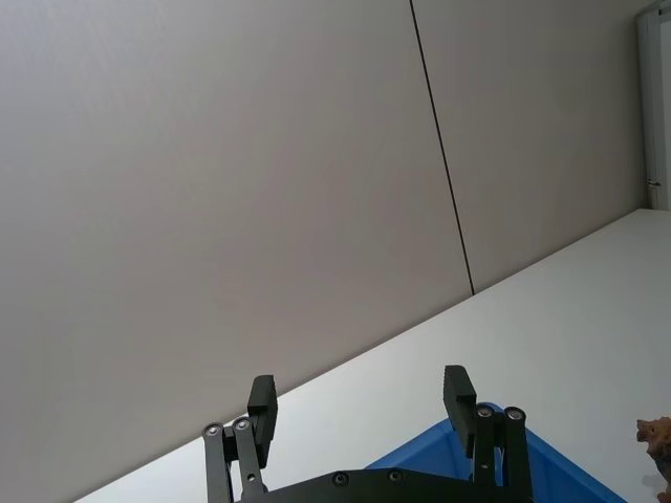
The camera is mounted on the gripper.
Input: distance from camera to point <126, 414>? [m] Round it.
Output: roughly 0.51 m
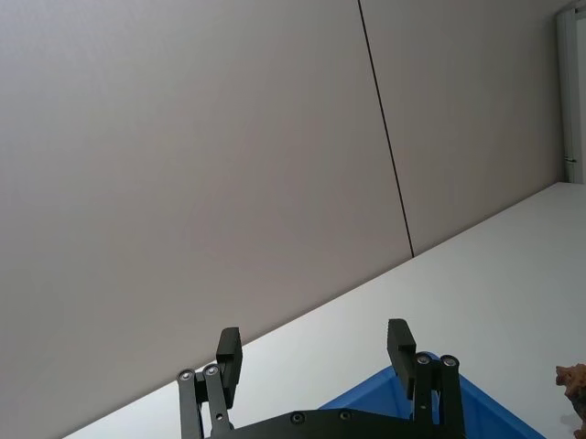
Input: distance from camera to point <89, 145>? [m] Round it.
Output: roughly 0.45 m
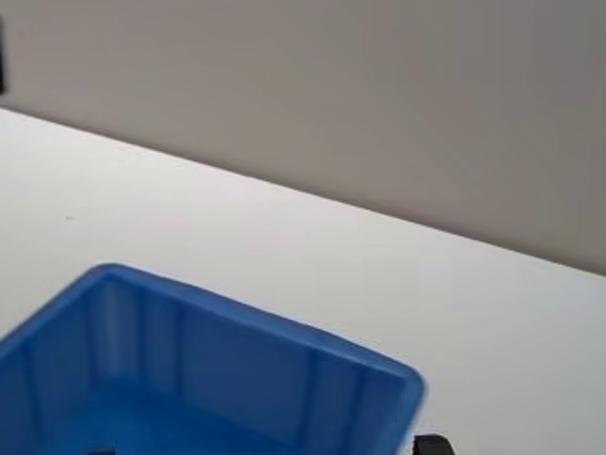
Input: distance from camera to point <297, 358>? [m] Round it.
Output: roughly 0.33 m
